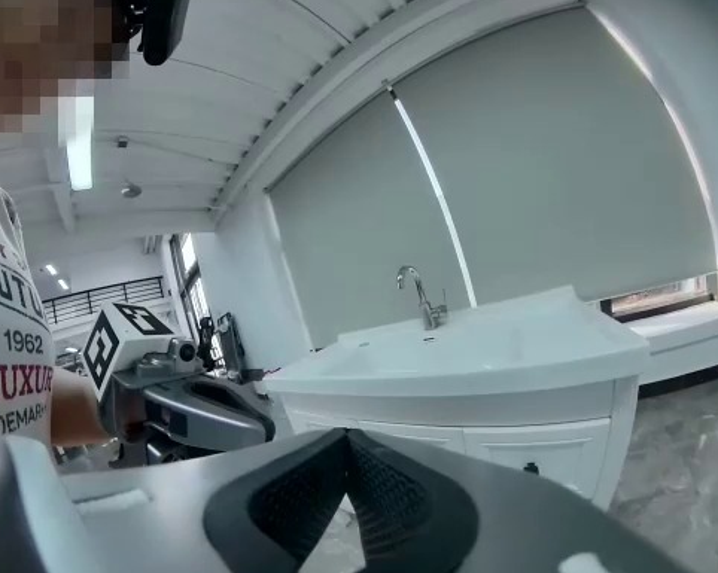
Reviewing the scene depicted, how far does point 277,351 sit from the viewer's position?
2.566 m

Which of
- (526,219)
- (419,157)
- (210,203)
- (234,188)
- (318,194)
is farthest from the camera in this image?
(210,203)

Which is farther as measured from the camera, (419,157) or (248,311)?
(248,311)

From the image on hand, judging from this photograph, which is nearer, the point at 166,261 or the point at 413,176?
the point at 413,176

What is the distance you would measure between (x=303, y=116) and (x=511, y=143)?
5.696ft

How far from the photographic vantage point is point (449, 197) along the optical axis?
1.490 m

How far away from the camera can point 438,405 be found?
16.99 inches

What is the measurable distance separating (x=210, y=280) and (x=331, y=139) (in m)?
2.941

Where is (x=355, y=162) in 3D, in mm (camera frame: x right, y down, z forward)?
(-29, -1070, 1865)

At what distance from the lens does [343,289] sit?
6.911ft

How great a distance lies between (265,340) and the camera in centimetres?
267.0

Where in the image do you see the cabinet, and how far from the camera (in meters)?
[522, 447], 0.326 meters

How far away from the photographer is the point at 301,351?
237.2cm

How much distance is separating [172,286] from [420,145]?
673.4 centimetres

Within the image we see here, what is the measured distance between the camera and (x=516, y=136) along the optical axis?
1.193 meters

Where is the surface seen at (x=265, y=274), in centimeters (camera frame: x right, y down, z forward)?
(-105.6, -15.3, 247.1)

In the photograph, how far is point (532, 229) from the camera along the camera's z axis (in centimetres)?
123.2

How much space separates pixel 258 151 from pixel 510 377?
2.775 m
